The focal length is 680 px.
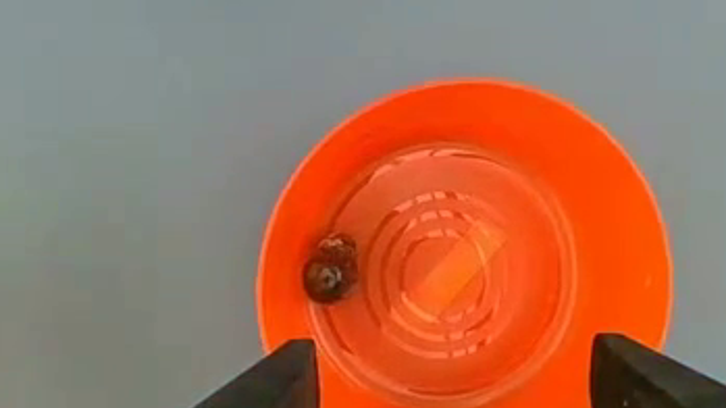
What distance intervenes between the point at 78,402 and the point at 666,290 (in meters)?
0.189

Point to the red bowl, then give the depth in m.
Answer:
(467, 286), 0.228 m

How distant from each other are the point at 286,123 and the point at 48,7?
82mm

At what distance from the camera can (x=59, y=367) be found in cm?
22.1

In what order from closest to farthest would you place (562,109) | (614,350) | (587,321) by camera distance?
(614,350), (562,109), (587,321)

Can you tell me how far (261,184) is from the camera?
8.89 inches

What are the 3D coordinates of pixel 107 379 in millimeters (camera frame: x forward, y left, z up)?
(222, 84, -58)

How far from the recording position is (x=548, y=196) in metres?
0.225

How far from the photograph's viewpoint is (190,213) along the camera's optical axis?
0.737ft

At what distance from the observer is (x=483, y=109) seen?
201 millimetres

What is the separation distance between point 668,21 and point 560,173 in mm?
71

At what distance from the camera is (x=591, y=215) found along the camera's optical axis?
0.698 ft

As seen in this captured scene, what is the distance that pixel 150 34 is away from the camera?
224 mm

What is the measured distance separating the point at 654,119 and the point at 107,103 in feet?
0.602

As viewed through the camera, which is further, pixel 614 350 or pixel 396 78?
pixel 396 78

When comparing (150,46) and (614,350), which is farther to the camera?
(150,46)

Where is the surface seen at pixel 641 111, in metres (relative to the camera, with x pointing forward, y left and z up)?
(0.234, -0.097, 0.032)

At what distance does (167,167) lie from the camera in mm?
224
